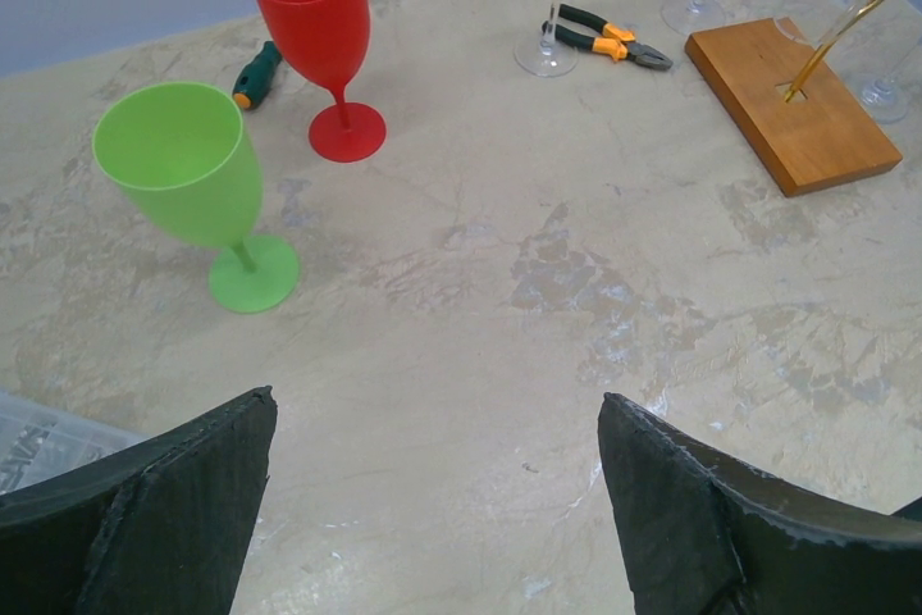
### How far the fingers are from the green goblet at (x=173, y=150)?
My estimate: 12.3 inches.

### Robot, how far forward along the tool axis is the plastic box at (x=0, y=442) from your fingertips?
The plastic box: 3.9 inches.

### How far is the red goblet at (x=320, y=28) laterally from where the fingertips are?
Approximately 3.7 inches left.

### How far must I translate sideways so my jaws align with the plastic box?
Roughly 12.1 inches left.

